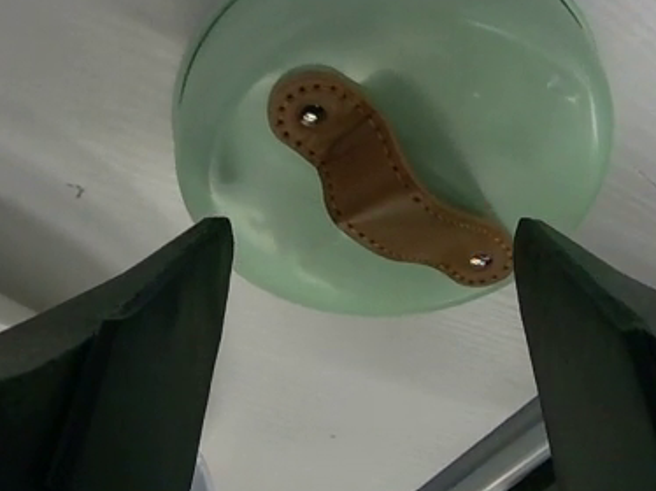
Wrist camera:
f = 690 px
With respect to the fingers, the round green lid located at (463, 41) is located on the right.
